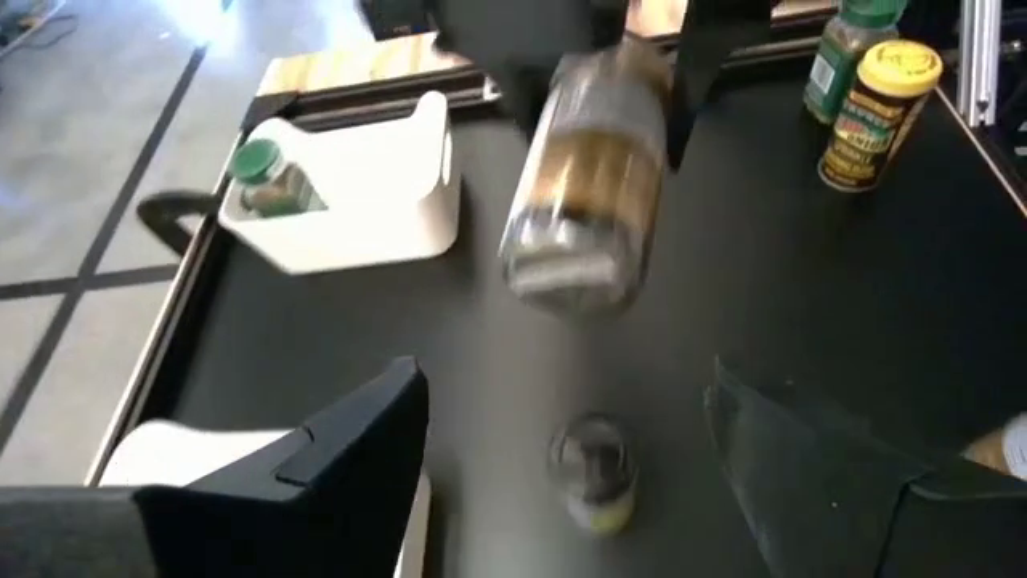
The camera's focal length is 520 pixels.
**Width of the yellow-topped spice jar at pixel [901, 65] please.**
Around 2.0 in, I'd say.

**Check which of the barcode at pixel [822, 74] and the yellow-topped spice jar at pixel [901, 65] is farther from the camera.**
The barcode sits farther back.

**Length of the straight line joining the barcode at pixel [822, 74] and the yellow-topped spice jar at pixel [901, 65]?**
About 4.1 in, straight-line.

